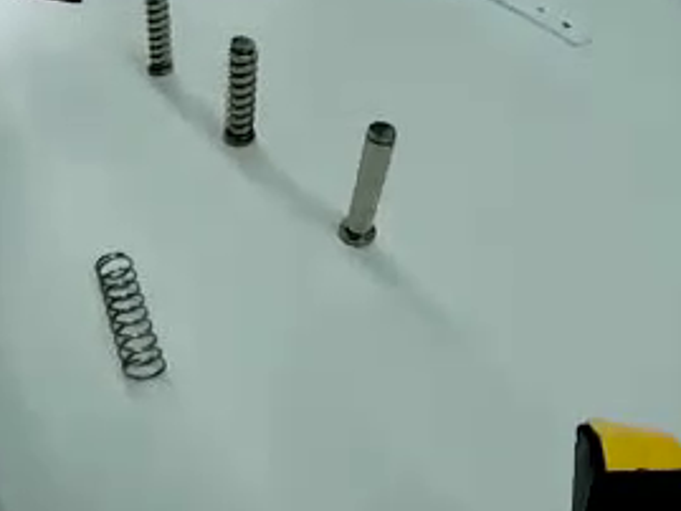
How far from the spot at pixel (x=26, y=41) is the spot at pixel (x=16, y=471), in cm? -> 31 cm
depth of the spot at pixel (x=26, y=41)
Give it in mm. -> 312 mm
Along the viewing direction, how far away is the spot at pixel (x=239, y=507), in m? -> 0.16 m
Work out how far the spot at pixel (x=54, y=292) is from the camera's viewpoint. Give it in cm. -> 19 cm
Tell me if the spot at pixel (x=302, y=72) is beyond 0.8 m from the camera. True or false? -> false
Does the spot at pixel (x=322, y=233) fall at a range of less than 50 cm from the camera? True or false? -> true
